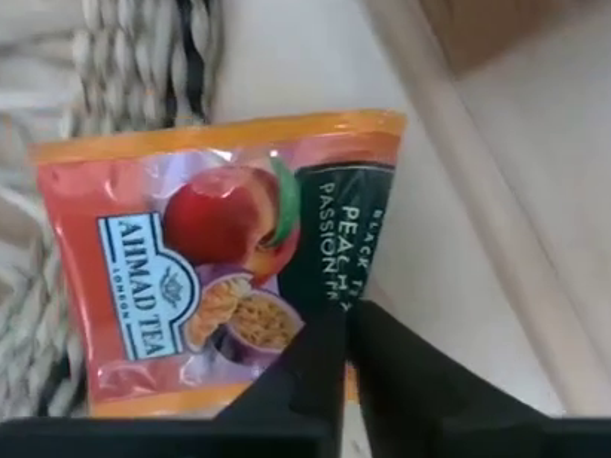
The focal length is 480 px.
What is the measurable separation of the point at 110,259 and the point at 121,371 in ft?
0.081

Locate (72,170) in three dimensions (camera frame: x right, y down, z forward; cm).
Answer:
(-4.5, -1.1, 9.3)

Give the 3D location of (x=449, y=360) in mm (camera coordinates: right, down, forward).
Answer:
(23, 21, 76)

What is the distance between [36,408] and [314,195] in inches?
3.18

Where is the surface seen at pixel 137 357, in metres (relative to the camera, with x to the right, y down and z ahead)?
(-0.036, 0.027, 0.101)

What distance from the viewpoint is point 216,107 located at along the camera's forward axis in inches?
3.94

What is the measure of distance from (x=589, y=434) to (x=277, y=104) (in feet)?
0.263

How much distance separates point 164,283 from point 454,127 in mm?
67

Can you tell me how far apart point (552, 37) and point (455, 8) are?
19 mm

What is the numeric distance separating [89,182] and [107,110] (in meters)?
0.016

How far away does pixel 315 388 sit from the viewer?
6.6 cm

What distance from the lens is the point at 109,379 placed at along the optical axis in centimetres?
10.2

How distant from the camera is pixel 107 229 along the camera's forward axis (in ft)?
0.313

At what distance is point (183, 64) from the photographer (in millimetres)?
97

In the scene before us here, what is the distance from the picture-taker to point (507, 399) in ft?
0.208

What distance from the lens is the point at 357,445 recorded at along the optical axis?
10.8cm

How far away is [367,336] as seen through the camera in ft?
0.288

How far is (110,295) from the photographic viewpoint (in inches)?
3.87
